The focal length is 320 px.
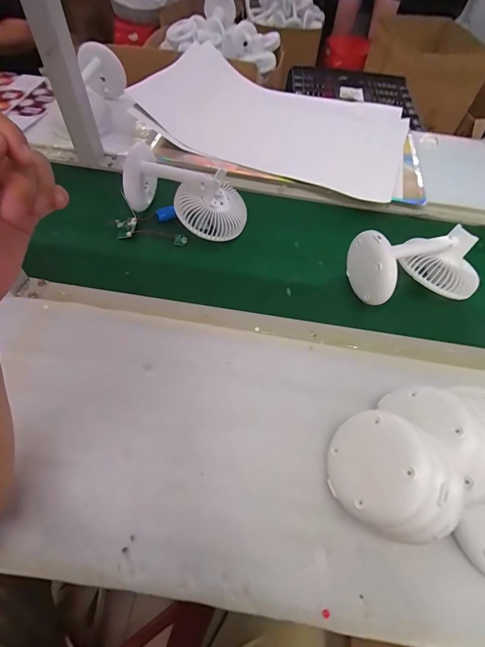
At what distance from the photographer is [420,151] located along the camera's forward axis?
29.37 inches

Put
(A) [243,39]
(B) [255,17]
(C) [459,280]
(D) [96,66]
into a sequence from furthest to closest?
1. (B) [255,17]
2. (A) [243,39]
3. (D) [96,66]
4. (C) [459,280]

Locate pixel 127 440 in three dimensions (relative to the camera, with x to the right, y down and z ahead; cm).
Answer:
(-13.5, 13.8, 37.9)

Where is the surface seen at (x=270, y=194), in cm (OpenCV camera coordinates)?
(5.7, -26.0, 64.9)

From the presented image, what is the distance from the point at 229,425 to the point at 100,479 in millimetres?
154

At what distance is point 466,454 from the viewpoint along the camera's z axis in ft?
1.034

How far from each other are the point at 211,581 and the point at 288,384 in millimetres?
224

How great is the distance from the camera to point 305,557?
0.329 metres

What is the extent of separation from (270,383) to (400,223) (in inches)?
18.28

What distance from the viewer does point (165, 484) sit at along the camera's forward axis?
0.359m

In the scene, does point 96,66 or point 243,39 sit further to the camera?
point 243,39

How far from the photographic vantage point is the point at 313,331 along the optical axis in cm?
48.0

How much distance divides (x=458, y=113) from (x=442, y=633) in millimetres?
2078

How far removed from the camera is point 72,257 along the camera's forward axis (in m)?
0.581

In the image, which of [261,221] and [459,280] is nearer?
[459,280]

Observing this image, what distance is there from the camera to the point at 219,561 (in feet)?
1.069

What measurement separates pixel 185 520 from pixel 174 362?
184 millimetres

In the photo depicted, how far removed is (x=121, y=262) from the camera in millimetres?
591

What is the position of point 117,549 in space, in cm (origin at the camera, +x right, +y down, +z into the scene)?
(-12.7, 23.0, 32.7)

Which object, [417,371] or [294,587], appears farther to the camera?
[417,371]

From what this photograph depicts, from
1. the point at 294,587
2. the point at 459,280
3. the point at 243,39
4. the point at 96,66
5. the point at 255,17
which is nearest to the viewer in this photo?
the point at 294,587

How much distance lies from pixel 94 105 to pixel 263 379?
916mm

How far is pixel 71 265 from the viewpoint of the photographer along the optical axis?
581 millimetres
